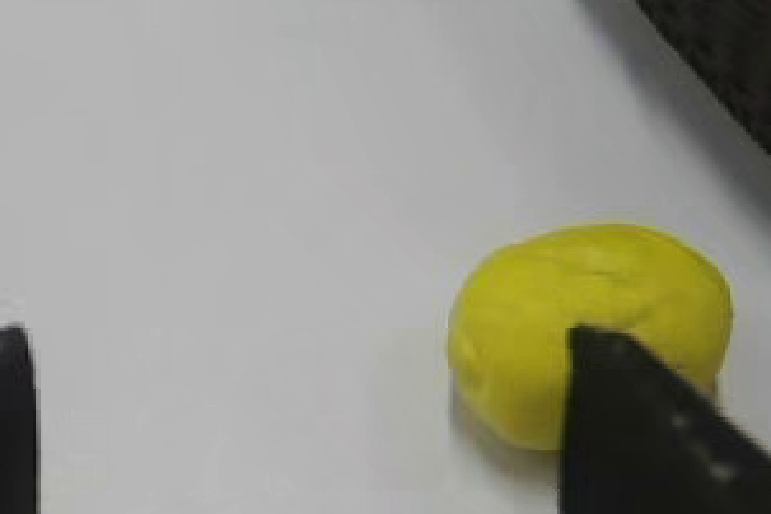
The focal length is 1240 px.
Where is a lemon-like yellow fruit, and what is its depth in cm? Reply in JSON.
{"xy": [629, 278], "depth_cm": 35.4}
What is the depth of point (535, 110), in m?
0.477
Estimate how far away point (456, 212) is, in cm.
44.5
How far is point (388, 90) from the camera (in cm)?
48.7
